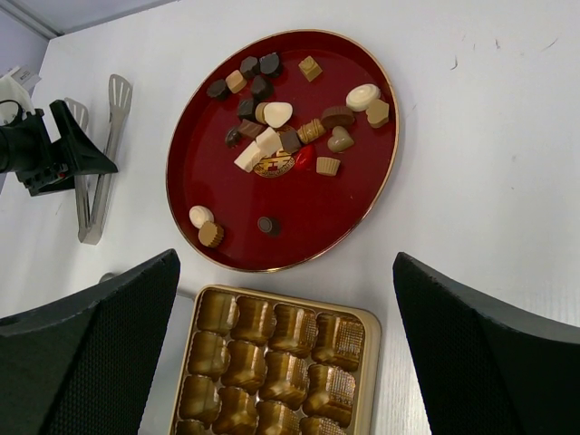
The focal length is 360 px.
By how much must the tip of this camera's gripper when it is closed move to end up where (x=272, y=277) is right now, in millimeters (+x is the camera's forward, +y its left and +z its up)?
(248, 18, -50)

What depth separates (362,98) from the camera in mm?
386

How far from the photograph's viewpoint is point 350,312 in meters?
0.295

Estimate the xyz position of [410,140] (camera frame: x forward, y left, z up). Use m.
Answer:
(0.367, -0.124, 0.079)

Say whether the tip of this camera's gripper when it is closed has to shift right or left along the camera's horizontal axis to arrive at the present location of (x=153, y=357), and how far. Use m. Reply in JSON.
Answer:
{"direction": "left", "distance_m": 0.045}

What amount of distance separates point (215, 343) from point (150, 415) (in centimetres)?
15.6

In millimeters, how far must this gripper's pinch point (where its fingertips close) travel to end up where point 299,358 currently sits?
196

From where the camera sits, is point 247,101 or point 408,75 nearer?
point 408,75

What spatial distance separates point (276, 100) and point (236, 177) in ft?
0.364

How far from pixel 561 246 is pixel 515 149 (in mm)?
94

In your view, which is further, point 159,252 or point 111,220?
point 111,220

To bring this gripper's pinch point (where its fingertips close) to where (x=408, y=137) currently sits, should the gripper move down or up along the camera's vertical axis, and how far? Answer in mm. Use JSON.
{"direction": "up", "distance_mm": 101}

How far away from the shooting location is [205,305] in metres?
0.368

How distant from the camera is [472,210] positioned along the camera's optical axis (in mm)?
326

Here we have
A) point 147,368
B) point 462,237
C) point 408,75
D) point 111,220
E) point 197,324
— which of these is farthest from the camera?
point 111,220

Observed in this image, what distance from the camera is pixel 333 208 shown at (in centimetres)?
38.2

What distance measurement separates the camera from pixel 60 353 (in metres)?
0.073

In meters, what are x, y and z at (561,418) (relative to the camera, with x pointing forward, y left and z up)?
(0.061, -0.047, -0.035)

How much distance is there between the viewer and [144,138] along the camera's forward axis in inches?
21.64

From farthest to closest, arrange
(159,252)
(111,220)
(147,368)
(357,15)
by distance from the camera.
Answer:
(111,220), (159,252), (357,15), (147,368)

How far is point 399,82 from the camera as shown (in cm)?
39.0

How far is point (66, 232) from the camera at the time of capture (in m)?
0.574

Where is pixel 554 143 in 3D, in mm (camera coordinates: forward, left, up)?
(312, -233, 65)

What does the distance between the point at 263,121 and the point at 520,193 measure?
0.933ft

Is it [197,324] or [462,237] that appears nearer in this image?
[462,237]

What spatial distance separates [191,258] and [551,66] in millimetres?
435

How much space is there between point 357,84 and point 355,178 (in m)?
0.114
